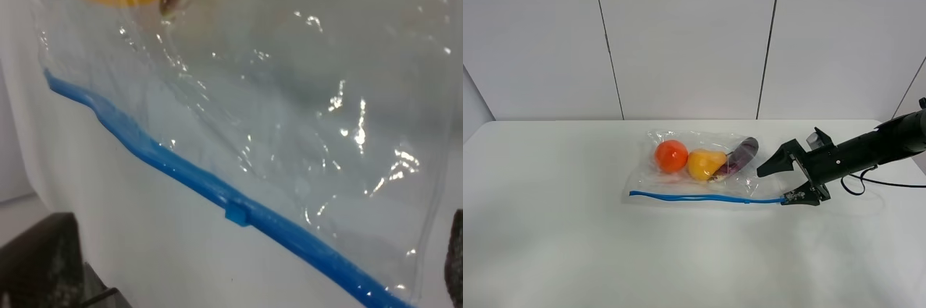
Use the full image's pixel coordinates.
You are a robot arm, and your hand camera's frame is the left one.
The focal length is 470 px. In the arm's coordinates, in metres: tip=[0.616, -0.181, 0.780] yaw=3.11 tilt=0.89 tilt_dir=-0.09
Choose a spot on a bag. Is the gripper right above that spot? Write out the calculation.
Bag: pixel (312, 90)
Spot straight below the gripper: (428, 166)
Error right in the image ≈ -0.057 m
Error up in the image ≈ 0.015 m
Image right, in the arm's axes = (cos(yaw), sin(yaw)) = (cos(3.11), sin(3.11)) = (-1.000, 0.032)
Image up, in the arm's axes = (-sin(yaw), cos(yaw)) = (-0.032, -1.000)
Move = error right · image right + error up · image up = -0.057 · (-1.000, 0.032) + 0.015 · (-0.032, -1.000) = (0.057, -0.017) m
Target = tip + move = (0.616, -0.181) + (0.057, -0.017) = (0.673, -0.198) m
Length of the move = √(0.057² + (-0.017)²) = 0.059 m
Lined up (within 0.02 m)? 0.059 ≥ 0.02, so no
